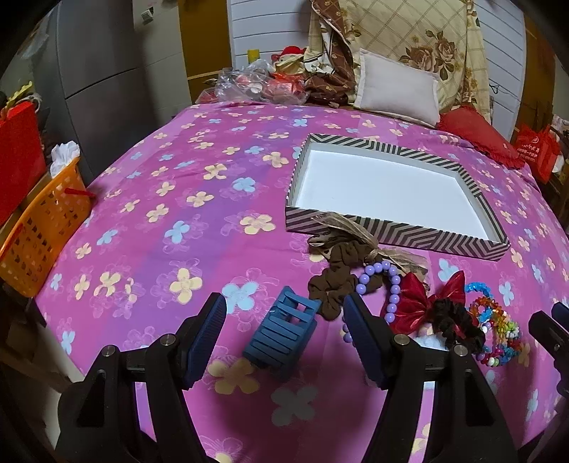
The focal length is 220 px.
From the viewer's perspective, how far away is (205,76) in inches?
39.68

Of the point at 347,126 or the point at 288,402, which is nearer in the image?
the point at 288,402

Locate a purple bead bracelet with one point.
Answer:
(382,285)

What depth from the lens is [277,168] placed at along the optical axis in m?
0.36

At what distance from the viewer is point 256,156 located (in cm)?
39.5

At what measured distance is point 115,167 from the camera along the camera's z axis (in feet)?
1.47

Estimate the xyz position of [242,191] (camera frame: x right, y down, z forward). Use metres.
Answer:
(-0.064, -0.072, 0.319)

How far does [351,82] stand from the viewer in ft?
2.44

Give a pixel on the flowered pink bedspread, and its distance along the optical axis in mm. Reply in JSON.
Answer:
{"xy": [160, 213], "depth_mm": 298}

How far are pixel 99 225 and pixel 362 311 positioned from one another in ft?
1.38

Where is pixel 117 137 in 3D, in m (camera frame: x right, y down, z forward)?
(-0.922, -0.562, 0.844)

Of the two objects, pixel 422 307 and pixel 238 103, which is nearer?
pixel 422 307

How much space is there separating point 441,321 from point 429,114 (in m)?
0.95

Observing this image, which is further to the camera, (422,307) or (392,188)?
(392,188)

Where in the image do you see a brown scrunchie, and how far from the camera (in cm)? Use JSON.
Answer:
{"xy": [332, 285], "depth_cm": 18.9}

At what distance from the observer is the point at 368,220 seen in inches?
8.59

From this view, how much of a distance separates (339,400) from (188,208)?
0.995 ft

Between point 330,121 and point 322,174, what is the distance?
31.0 cm

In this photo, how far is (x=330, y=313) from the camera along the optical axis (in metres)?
0.18

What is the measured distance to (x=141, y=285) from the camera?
213 mm
